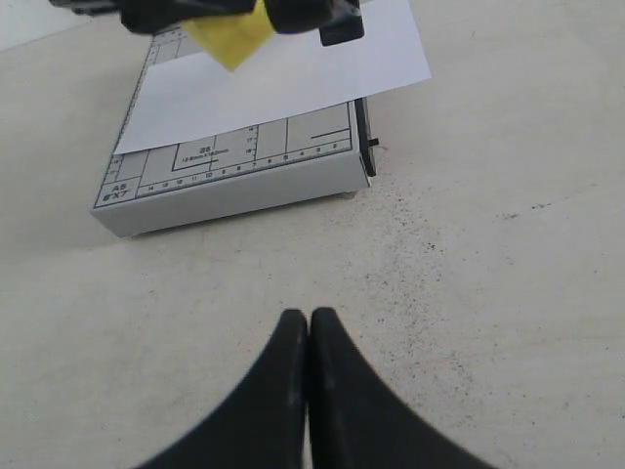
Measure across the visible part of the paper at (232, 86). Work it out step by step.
Real size ≈ 21.4 cm
Edge pixels: (131, 115), (418, 35)
Size in pixels = √((418 − 131)² + (115 − 35)²) = 298 px
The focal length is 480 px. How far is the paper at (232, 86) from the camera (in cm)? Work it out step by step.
Depth = focal length × real size / size in pixels = 480 × 21.4 / 298 = 34.5 cm
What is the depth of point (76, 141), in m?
0.44
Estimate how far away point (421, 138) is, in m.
0.31
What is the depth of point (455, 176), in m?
0.28
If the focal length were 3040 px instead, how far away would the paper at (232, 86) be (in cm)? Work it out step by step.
Depth = focal length × real size / size in pixels = 3040 × 21.4 / 298 = 218.3 cm
